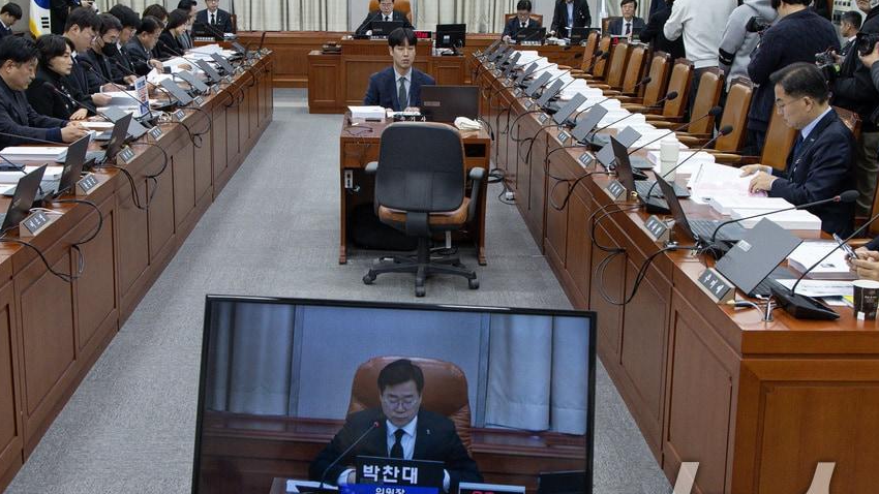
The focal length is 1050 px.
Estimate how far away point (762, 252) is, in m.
2.377
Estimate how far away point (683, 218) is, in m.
2.877
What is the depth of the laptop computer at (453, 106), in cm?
534.8
